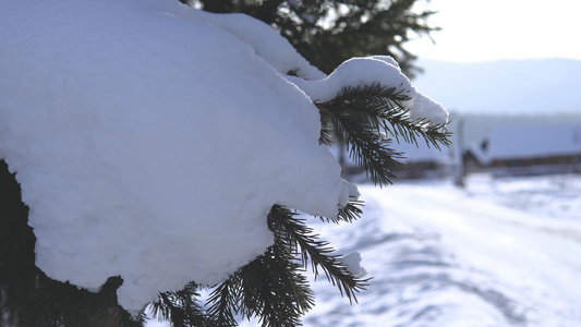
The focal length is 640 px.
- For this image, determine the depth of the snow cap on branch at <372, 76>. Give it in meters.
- 0.776 meters
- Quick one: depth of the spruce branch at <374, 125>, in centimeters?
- 81.0 centimeters
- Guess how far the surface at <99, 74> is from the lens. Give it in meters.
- 0.690 meters
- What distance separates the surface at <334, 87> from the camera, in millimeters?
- 780 millimeters
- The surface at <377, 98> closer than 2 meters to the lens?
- Yes
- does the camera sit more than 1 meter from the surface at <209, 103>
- No
